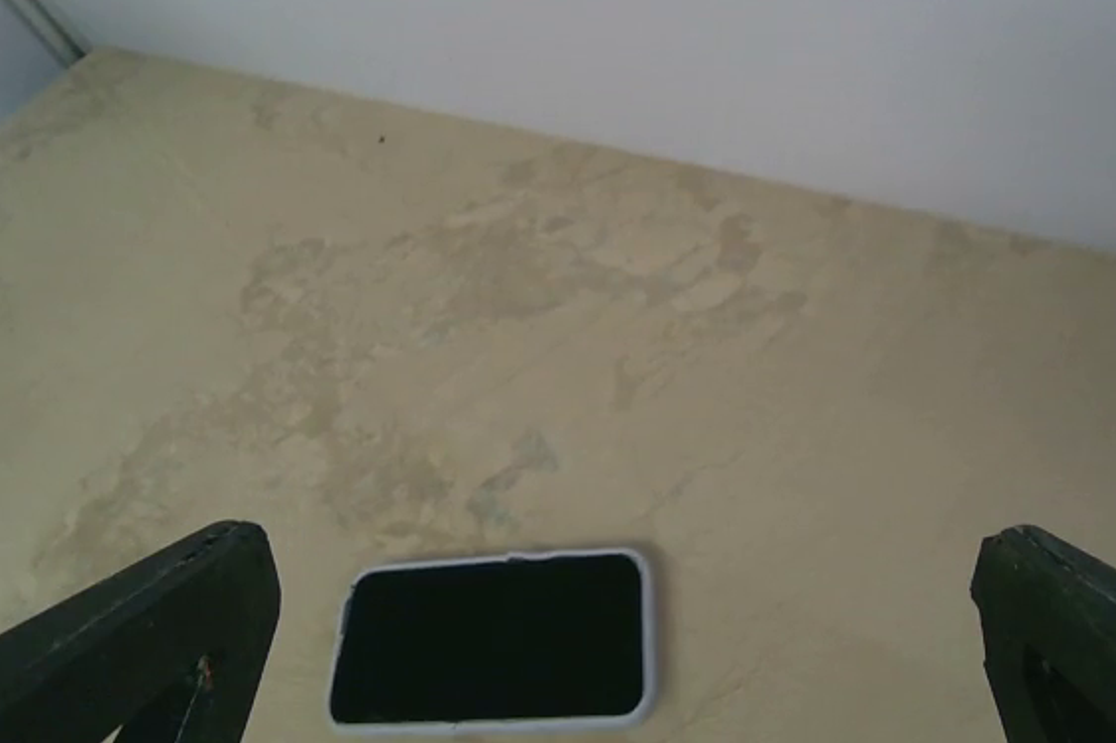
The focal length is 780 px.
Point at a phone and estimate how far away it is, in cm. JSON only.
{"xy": [514, 640], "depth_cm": 34.9}
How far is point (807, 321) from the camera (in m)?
0.435
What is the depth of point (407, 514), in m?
0.412
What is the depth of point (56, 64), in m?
0.846
